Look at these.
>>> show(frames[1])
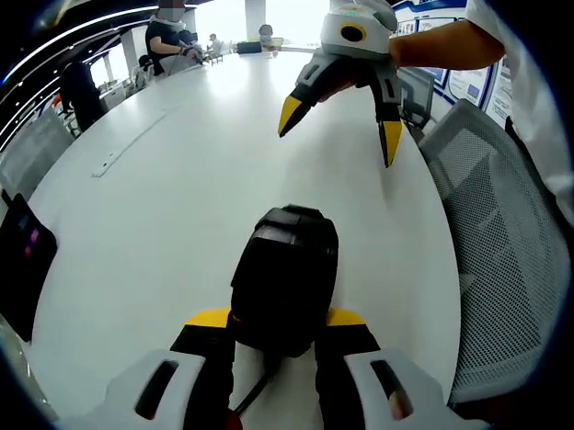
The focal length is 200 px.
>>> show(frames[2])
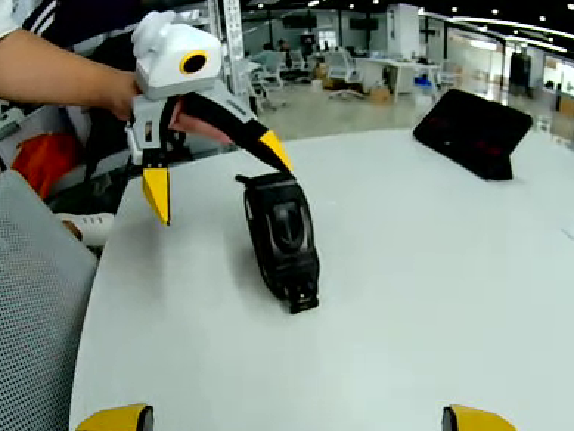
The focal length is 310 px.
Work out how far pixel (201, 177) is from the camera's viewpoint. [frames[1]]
0.24 meters.

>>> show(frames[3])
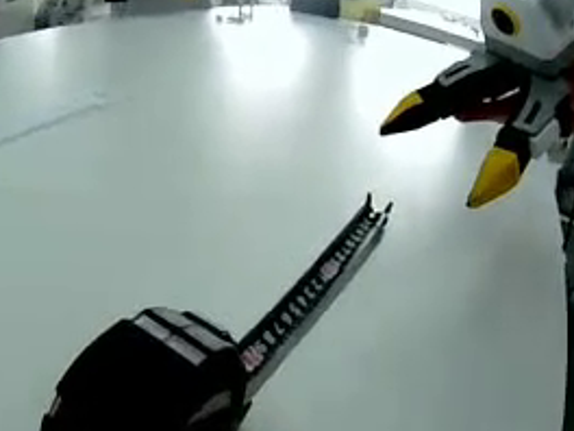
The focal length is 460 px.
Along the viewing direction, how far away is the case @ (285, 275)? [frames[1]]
0.07 meters.

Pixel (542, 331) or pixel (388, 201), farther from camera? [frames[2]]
Pixel (388, 201).

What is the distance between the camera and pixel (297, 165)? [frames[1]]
0.25 meters.

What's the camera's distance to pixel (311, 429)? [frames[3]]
0.22 meters.

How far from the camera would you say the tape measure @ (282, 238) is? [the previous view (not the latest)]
0.23 meters.

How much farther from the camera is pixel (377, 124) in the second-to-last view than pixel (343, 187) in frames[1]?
3.00 meters.

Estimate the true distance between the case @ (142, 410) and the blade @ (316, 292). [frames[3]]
0.19 meters.

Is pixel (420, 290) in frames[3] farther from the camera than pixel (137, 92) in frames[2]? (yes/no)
Yes.

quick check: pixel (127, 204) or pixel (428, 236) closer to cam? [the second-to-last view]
Pixel (428, 236).

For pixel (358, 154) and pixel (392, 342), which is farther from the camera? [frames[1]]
Pixel (358, 154).

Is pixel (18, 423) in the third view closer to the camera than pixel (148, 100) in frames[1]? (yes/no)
Yes.

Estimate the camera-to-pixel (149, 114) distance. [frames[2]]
0.27 meters.

